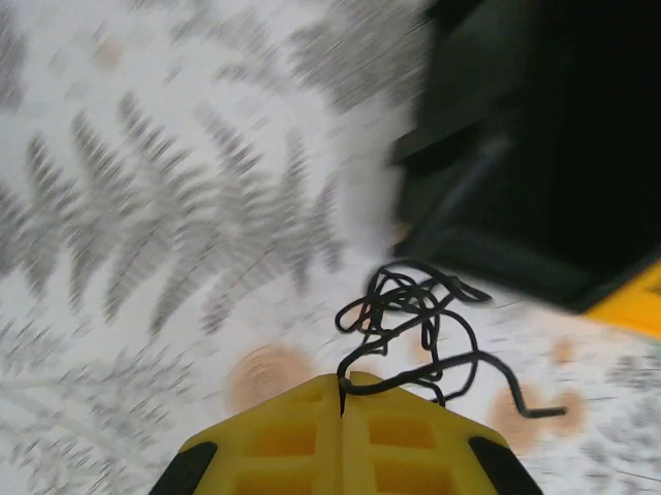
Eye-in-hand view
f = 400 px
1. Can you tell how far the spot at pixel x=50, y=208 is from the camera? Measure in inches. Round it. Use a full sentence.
Measured from the camera, the spot at pixel x=50, y=208 is 6 inches away.
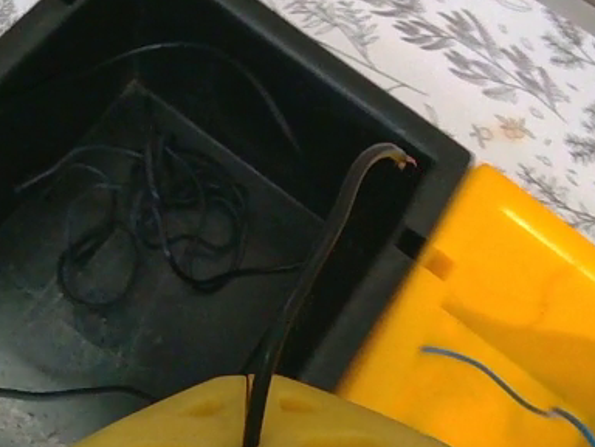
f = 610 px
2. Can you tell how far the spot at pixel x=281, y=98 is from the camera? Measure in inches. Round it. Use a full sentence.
Measured from the camera, the spot at pixel x=281, y=98 is 7 inches away.
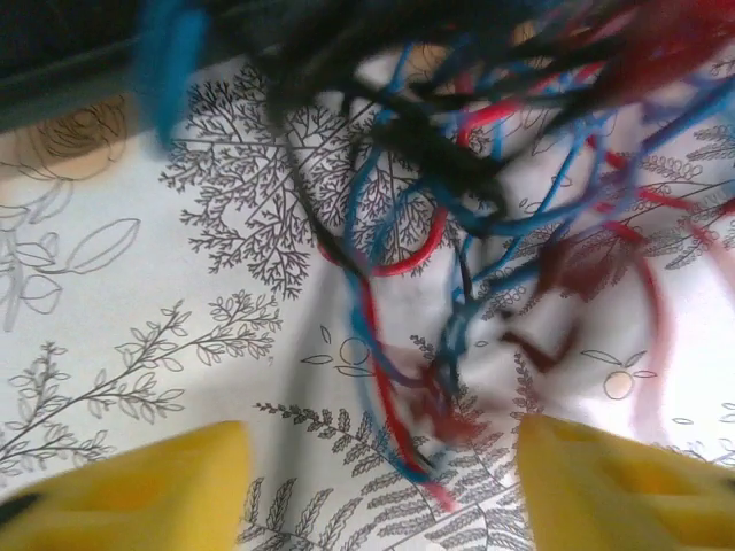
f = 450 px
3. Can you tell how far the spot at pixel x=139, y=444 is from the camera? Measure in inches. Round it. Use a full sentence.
Measured from the camera, the spot at pixel x=139, y=444 is 4 inches away.
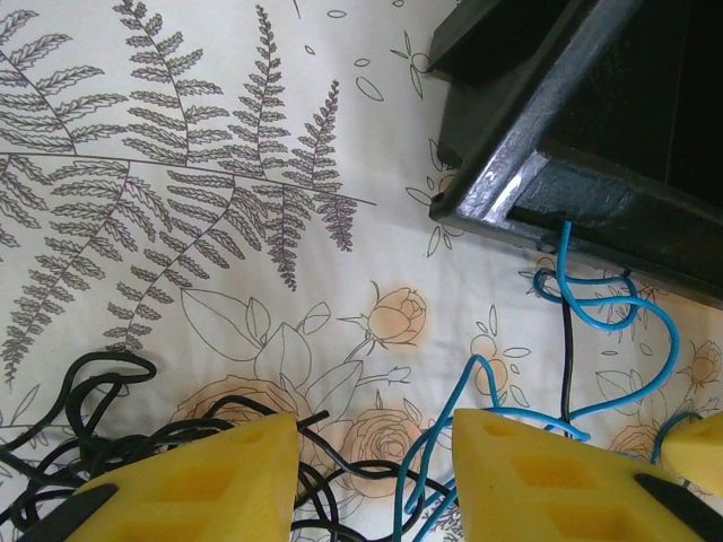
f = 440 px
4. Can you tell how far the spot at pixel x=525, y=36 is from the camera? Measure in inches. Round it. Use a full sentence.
Measured from the camera, the spot at pixel x=525, y=36 is 4 inches away.
